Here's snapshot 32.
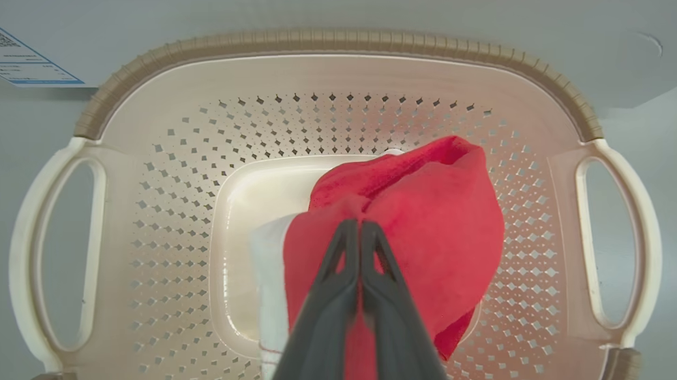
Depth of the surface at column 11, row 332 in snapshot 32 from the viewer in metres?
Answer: 0.264
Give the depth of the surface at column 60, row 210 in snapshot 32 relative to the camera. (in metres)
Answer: 0.265
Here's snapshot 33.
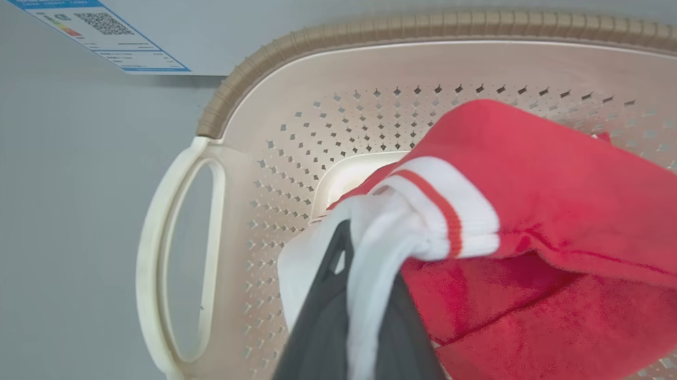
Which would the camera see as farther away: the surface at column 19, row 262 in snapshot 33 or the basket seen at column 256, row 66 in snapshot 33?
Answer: surface at column 19, row 262 in snapshot 33
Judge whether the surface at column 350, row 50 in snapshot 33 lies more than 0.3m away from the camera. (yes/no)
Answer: no
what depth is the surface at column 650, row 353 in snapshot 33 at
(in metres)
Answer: 0.123
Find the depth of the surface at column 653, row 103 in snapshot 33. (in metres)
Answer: 0.159
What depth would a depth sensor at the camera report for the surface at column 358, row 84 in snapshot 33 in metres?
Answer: 0.194
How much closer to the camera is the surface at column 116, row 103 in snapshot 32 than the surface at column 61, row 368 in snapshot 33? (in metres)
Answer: 0.100
